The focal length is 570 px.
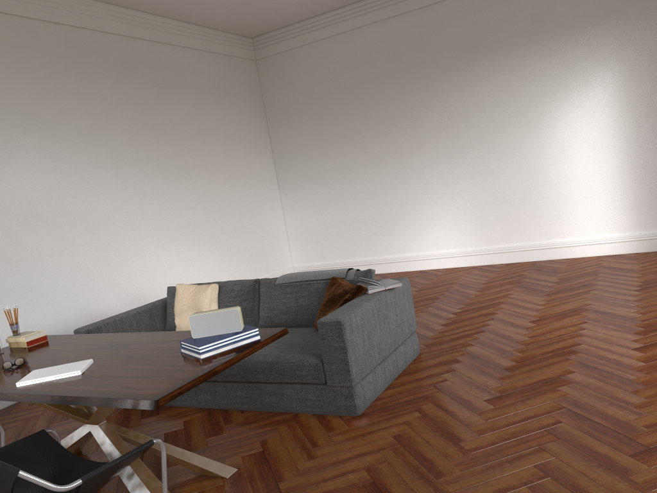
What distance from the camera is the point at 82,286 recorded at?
6.04 m

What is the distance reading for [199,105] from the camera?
792cm

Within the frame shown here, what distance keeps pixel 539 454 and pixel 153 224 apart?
5.43 m

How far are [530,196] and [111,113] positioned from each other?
5.39 m

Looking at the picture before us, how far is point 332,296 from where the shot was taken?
434 cm

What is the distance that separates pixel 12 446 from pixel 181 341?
2.92 feet

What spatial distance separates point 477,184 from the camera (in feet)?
26.0

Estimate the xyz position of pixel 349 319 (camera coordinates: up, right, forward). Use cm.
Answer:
(-39, 13, 367)

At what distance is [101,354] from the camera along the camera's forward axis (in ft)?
10.8

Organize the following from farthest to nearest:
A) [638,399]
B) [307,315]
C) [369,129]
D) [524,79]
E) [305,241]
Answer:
[305,241] > [369,129] > [524,79] > [307,315] > [638,399]

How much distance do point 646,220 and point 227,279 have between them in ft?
18.2

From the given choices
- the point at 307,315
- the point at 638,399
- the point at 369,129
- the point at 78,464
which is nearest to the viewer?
the point at 78,464

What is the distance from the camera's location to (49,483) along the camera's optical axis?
6.51ft

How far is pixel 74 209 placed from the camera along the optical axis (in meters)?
6.04

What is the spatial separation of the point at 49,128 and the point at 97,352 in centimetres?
349

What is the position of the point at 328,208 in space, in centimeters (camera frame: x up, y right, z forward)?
(80, -1, 911)

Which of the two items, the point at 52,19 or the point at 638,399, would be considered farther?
the point at 52,19

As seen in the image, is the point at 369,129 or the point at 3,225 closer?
the point at 3,225

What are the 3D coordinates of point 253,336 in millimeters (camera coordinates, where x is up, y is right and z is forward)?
(-407, -392, 2982)

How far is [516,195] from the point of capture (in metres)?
7.71

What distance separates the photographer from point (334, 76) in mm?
8616

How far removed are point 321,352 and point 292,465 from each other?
3.01 feet
